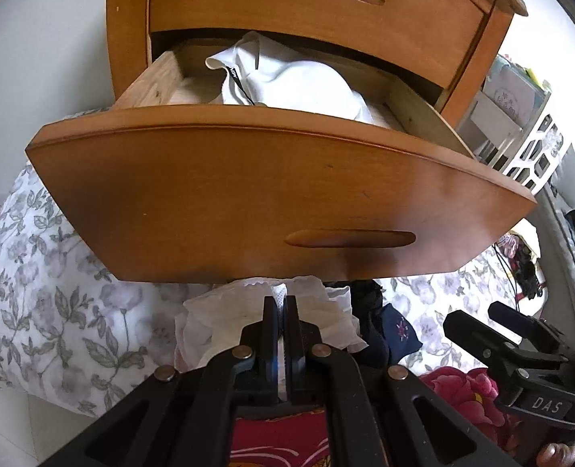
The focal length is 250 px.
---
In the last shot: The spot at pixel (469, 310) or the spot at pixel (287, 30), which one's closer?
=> the spot at pixel (287, 30)
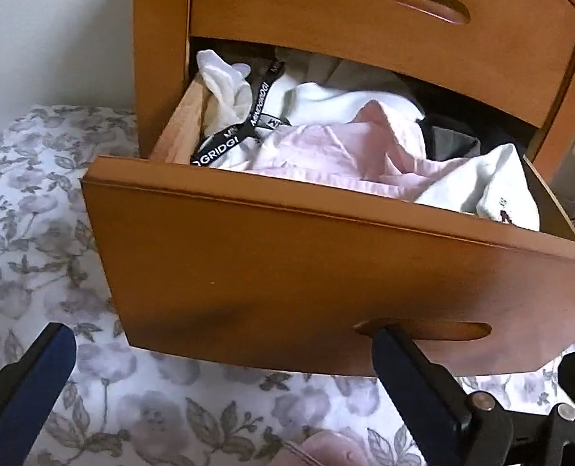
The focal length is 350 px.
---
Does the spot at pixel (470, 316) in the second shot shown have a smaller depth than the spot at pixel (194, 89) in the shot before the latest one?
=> yes
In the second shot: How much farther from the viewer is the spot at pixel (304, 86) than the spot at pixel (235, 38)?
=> roughly 5.7 centimeters
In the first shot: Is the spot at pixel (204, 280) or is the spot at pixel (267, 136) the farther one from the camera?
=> the spot at pixel (204, 280)
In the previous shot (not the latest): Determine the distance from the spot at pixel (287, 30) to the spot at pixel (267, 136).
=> roughly 20.4 centimeters
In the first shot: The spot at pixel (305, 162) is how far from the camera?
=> roughly 10.0 centimeters
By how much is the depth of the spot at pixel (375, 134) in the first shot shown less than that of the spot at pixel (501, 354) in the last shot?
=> 14.7 centimeters
